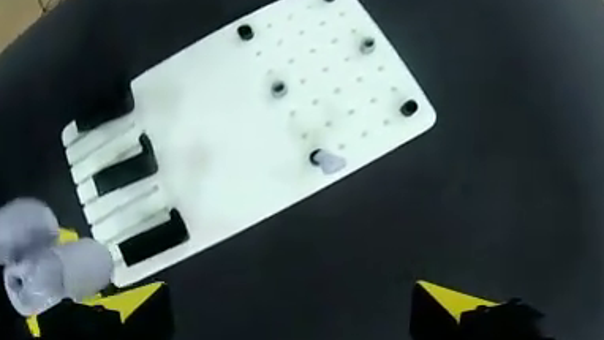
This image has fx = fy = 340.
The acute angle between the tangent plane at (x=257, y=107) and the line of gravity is 89°.
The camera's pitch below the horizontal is 82°.
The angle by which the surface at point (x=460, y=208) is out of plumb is 90°.
